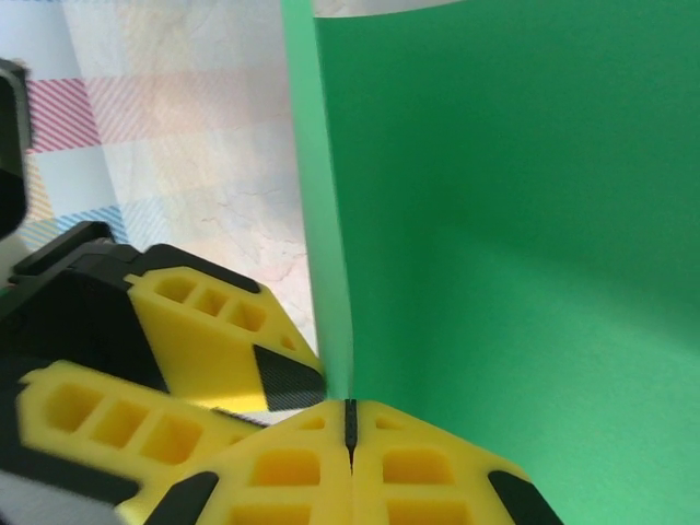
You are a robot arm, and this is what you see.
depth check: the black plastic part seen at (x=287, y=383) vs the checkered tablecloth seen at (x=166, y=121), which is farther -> checkered tablecloth
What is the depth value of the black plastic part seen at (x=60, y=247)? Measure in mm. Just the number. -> 145
